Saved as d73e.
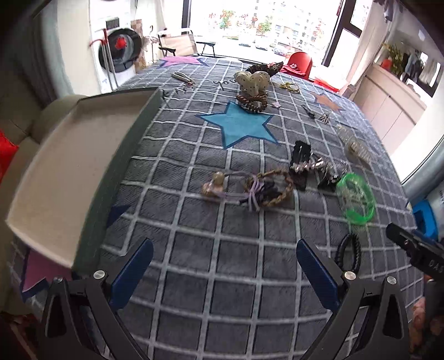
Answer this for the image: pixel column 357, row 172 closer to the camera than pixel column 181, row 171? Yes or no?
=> No
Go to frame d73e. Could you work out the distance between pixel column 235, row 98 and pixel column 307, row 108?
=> About 0.171 m
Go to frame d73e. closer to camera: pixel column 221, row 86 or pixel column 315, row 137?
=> Pixel column 315, row 137
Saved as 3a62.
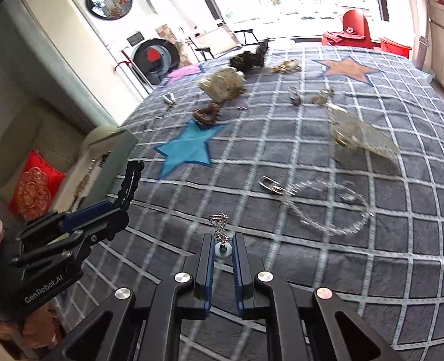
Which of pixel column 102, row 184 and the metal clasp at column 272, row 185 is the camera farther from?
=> Pixel column 102, row 184
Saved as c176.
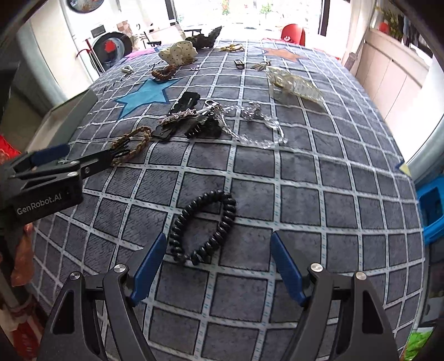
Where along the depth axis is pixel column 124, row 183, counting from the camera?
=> About 0.155 m
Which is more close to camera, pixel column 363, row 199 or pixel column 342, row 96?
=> Pixel column 363, row 199
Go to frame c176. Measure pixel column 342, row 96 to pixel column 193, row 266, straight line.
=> About 0.338 m
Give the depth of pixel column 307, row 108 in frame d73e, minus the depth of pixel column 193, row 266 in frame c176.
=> 0.214 m
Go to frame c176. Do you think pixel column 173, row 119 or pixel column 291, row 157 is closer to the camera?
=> Pixel column 291, row 157
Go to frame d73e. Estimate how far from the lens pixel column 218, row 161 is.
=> About 0.207 m
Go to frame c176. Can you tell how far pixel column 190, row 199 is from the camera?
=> About 0.141 m
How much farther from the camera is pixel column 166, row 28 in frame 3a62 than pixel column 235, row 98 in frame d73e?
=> 1.236 m
